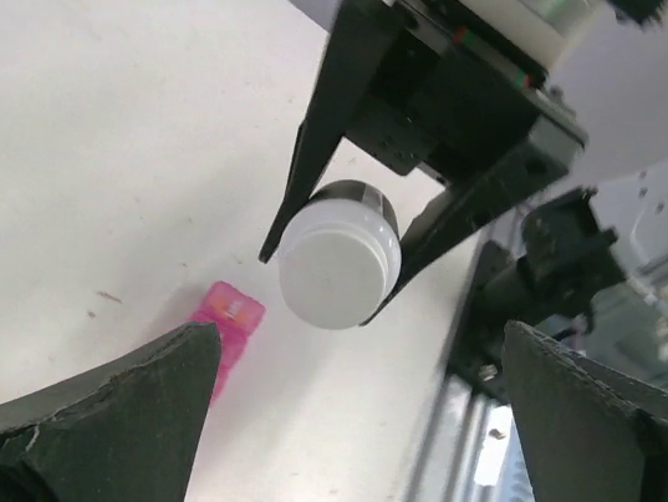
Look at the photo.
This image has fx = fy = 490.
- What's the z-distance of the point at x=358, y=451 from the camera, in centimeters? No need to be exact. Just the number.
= 33
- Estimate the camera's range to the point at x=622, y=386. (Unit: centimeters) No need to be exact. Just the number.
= 9
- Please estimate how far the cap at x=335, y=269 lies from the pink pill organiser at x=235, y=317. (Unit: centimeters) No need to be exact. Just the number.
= 17
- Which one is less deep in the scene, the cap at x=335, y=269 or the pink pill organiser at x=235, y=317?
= cap
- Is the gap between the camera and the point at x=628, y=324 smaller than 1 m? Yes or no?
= Yes.
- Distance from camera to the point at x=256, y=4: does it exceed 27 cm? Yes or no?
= Yes.
